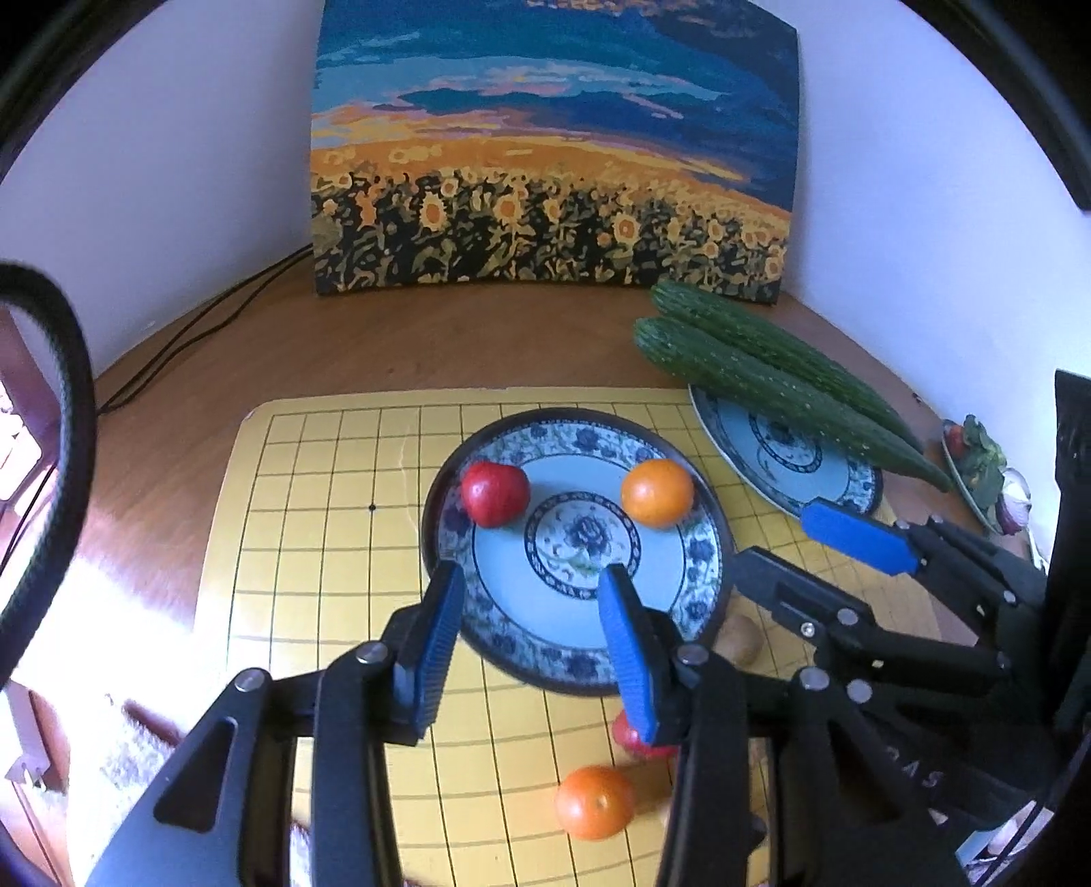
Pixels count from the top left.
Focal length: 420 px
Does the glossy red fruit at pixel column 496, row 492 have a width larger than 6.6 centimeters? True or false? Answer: false
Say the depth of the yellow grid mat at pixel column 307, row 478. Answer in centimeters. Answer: 20.1 centimeters
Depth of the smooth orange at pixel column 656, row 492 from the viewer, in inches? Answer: 7.3 inches
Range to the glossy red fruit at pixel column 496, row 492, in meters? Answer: 0.176 meters
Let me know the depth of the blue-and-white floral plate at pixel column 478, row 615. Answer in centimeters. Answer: 16.4 centimeters
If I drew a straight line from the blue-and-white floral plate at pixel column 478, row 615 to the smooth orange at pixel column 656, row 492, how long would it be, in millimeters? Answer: 96 millimeters
